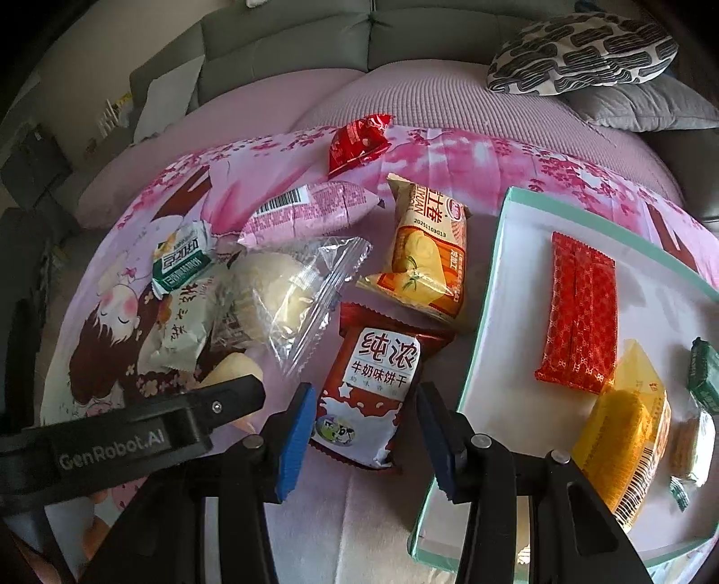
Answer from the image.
### distance camera the orange snack bag at x=425, y=252
Its depth is about 14 centimeters.

### distance from the surface at x=414, y=415 to the surface at x=552, y=461?
Looks like 8 centimeters.

### In this picture, how far from the camera is the small red wrapper at x=357, y=142?
Somewhere near 22 centimeters.

### The surface at x=437, y=497 — depth?
Roughly 11 centimeters.

### Give the pixel coordinates of a red patterned bar.
x=578, y=315

### Give the pixel coordinates of a pink packet.
x=310, y=211

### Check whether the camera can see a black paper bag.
No

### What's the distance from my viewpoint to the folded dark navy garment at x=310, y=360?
I'd need a view that shows the folded dark navy garment, and this one doesn't.

